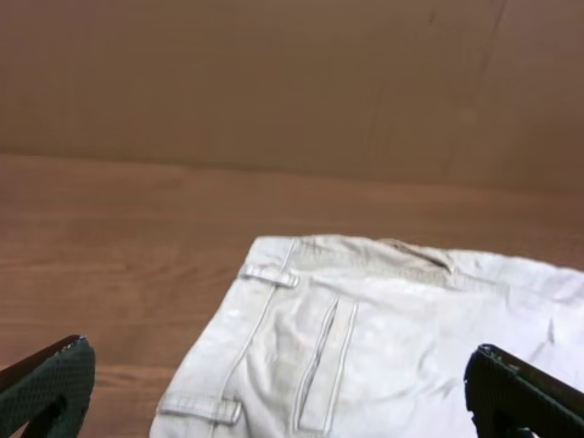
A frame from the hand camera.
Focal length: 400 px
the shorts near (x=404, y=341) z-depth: 12.2 inches
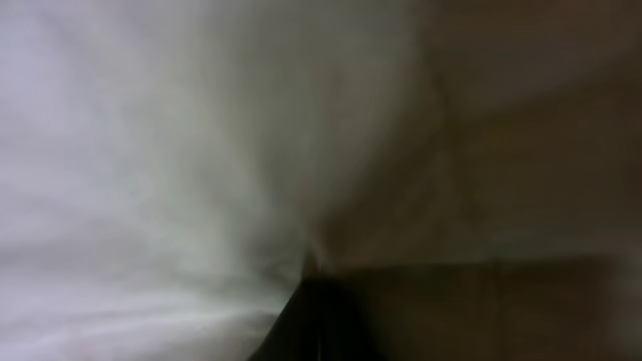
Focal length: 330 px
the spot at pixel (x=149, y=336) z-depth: 4.9 inches
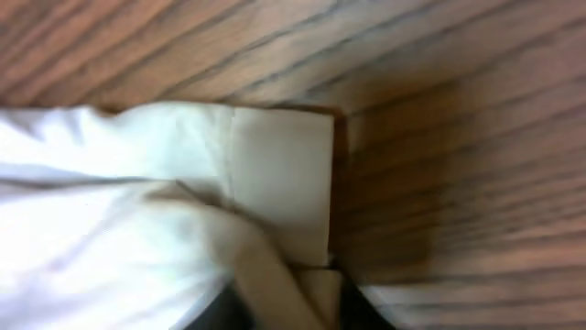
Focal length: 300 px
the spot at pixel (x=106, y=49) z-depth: 3.7 inches
